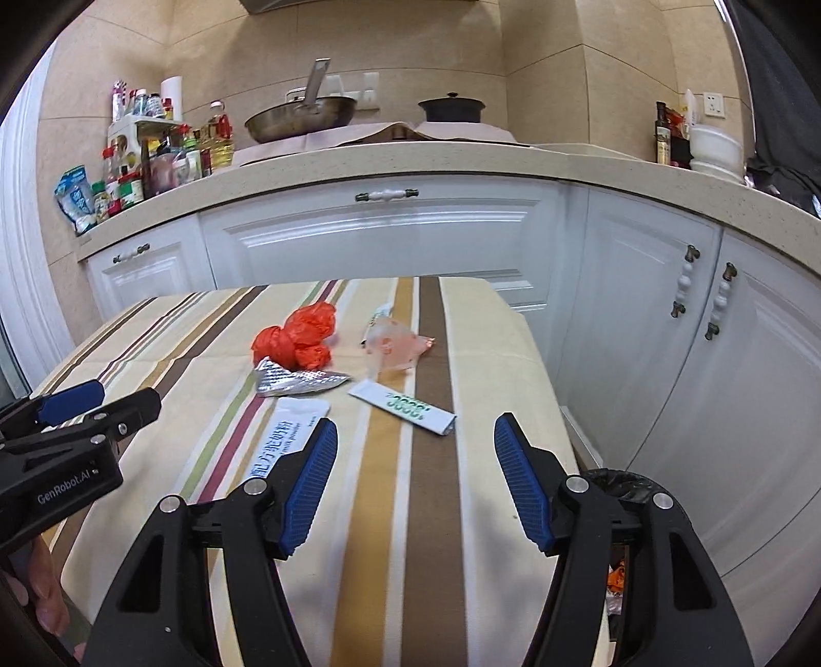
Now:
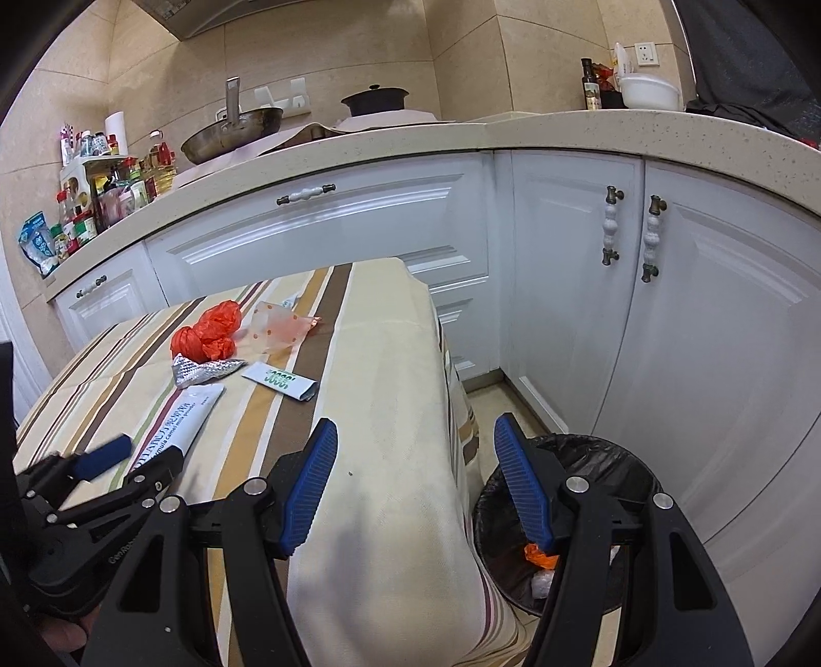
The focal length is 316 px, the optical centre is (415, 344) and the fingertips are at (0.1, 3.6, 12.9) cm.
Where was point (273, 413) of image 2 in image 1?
[406, 445]
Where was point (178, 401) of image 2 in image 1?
[269, 416]
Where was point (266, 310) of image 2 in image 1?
[381, 324]
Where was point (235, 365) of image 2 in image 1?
[340, 379]
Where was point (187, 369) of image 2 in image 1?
[275, 376]
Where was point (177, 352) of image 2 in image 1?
[264, 355]
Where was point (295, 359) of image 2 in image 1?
[414, 383]
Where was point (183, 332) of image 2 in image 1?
[274, 333]
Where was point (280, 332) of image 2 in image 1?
[399, 351]
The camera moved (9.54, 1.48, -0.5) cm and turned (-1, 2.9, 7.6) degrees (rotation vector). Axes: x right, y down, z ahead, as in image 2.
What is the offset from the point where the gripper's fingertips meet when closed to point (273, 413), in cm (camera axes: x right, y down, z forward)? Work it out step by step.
Same point in image 1: (406, 445)
Lens distortion: too large to triangulate
Estimated depth ≈ 21.0 cm
Right of the camera ≈ -10.3 cm
Down from the camera ≈ 5.0 cm
From the fingertips = (right, down, depth) − fingertips = (-10.3, 5.0, 21.0) − (0.1, 3.6, 12.9) = (-10.4, 1.4, 8.1) cm
Between the fingers? no
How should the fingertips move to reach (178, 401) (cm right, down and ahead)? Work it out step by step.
Same point in image 1: (269, 416)
Lens distortion: too large to triangulate
Estimated depth ≈ 21.5 cm
Right of the camera ≈ -20.6 cm
Down from the camera ≈ 5.0 cm
From the fingertips = (right, down, depth) − fingertips = (-20.6, 5.0, 21.5) − (0.1, 3.6, 12.9) = (-20.7, 1.4, 8.6) cm
Between the fingers? no
